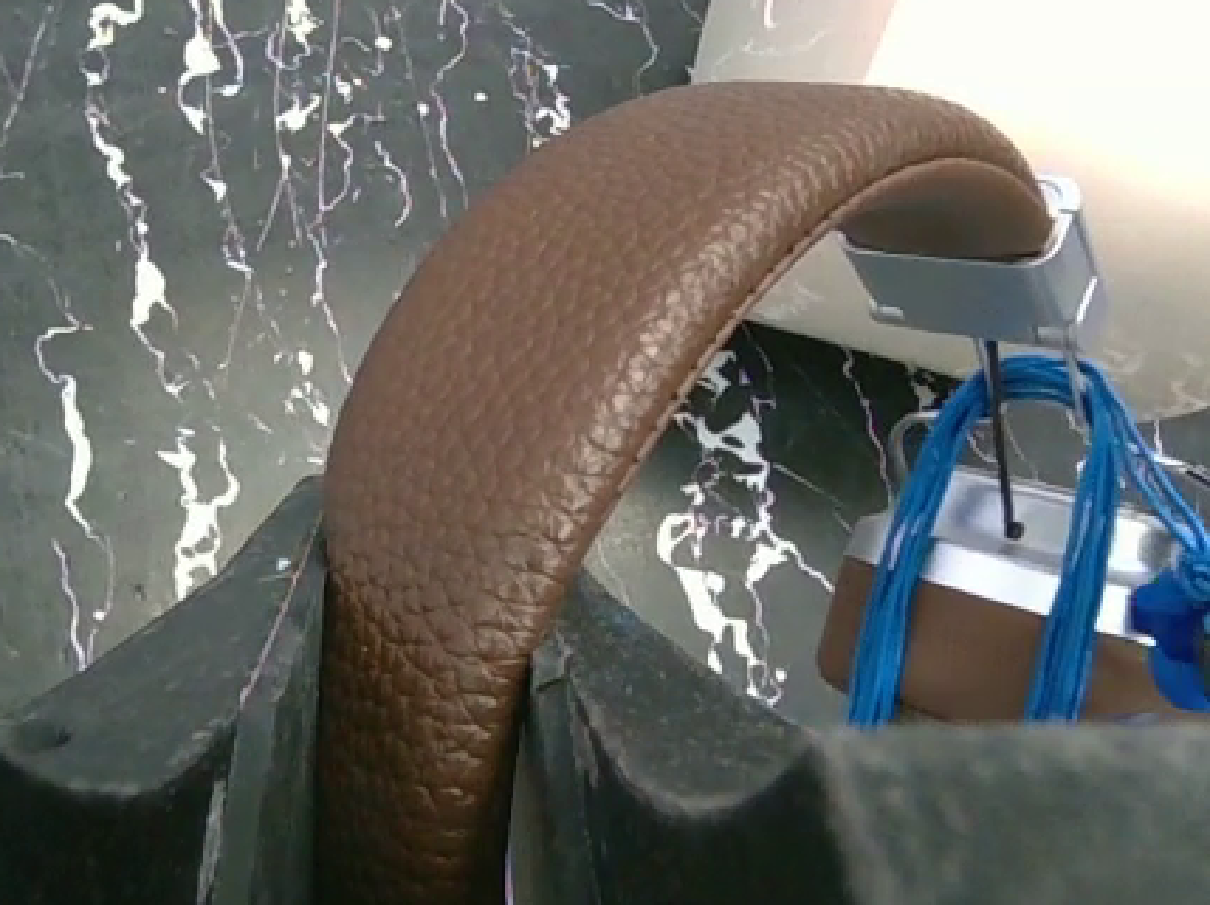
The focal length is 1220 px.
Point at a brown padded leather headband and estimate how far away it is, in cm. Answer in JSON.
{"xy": [506, 387], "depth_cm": 10.1}
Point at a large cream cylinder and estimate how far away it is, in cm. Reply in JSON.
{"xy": [1183, 21], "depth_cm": 30.6}
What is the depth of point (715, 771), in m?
0.068
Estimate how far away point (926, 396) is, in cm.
52.6
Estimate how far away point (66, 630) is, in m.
0.436
